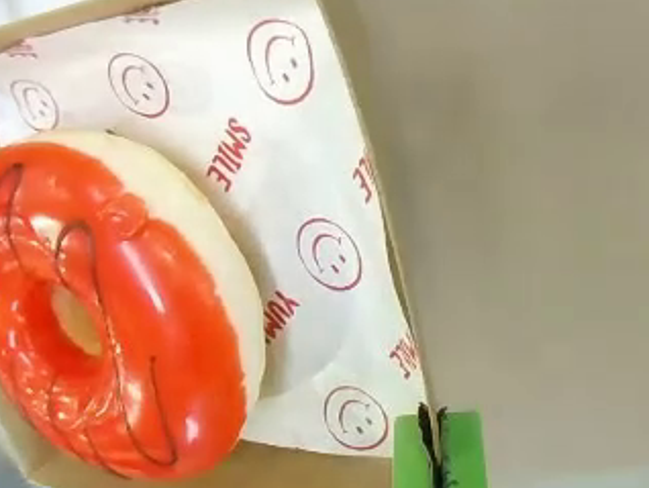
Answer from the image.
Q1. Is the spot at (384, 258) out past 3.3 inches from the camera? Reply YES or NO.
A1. YES.

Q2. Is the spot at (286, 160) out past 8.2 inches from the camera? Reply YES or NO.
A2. NO.

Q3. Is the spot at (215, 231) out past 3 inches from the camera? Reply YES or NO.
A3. YES.

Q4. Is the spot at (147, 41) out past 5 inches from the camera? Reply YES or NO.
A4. YES.

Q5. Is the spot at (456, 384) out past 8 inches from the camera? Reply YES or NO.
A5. YES.

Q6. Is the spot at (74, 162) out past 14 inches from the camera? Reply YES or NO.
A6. NO.

